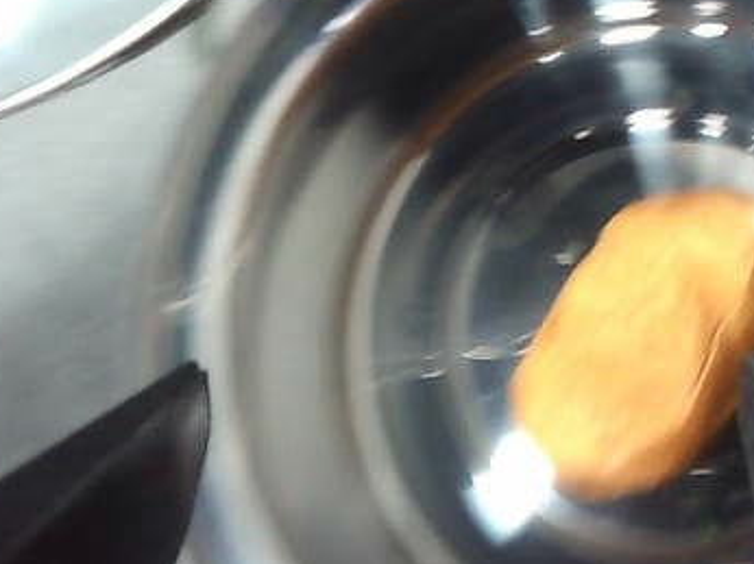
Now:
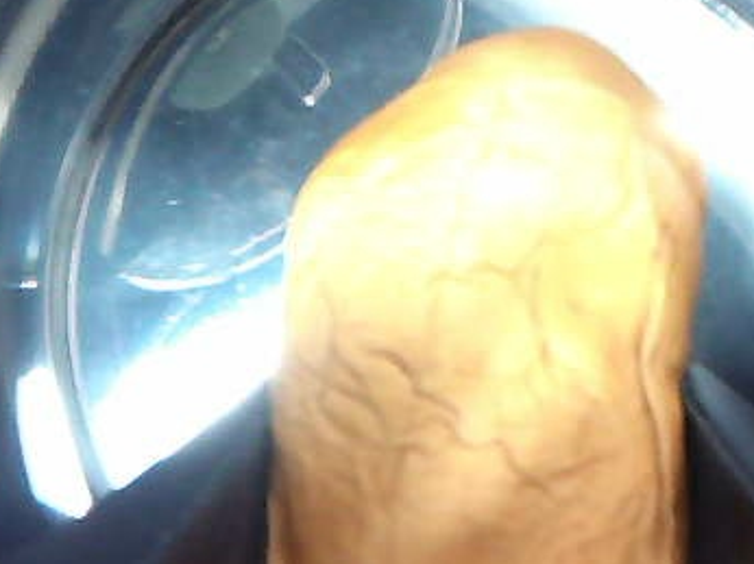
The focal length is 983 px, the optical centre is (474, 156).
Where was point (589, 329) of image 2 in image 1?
[695, 281]
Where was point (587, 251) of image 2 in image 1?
[697, 252]
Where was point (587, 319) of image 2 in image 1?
[695, 277]
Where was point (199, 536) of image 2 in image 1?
on the gripper
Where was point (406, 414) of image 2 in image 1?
[621, 304]
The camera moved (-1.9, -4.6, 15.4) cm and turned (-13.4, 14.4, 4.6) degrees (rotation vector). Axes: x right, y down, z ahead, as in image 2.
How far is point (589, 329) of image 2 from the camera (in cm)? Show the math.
Same point in image 1: (695, 281)
Lens distortion: small
Corrected for the turn = (695, 281) rotated by (13.4, -14.4, -4.6) degrees = (443, 41)
Parallax in y = 41 − 329 = -288 px
Pixels from centre = 41 − 156 = -115 px
Depth = (focal length × move down − pixels from centre × move ahead) / parallax = (983 × (-4.6) − (-115) × 15.4) / (-288) = (-4521.8 − (-1771)) / (-288) = -2750.8 / (-288) = 9.6 cm
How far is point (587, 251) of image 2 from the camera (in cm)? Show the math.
Same point in image 1: (697, 252)
Lens distortion: small
Corrected for the turn = (697, 252) rotated by (13.4, -14.4, -4.6) degrees = (444, 12)
Parallax in y = 12 − 251 = -239 px
Pixels from centre = 12 − 156 = -144 px
Depth = (focal length × move down − pixels from centre × move ahead) / parallax = (983 × (-4.6) − (-144) × 15.4) / (-239) = (-4521.8 − (-2217.6)) / (-239) = -2304.2 / (-239) = 9.6 cm
